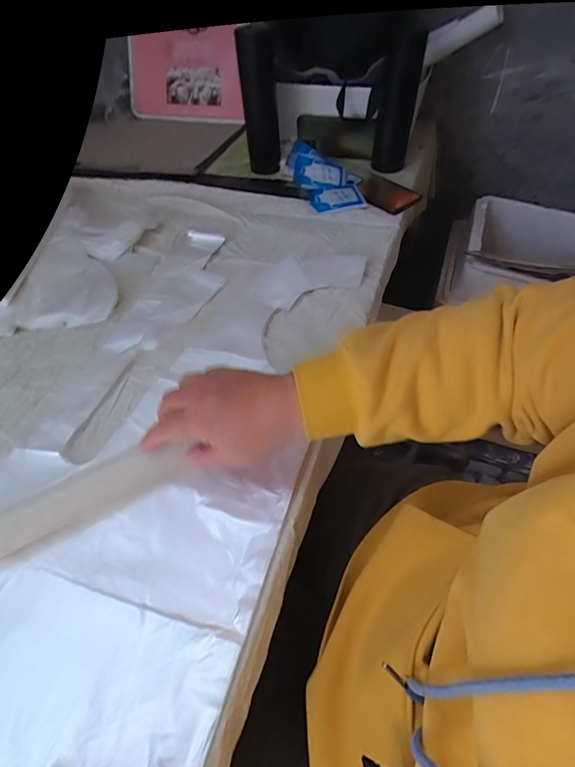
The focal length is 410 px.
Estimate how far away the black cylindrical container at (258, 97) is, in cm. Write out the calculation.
Edge pixels: (251, 22), (268, 174)
True size ≈ 27.1 cm
Size in the image = √((268 - 251)² + (174 - 22)²) = 153 px
Depth = focal length × true size / size in the image = 410 × 27.1 / 153 = 72.6 cm
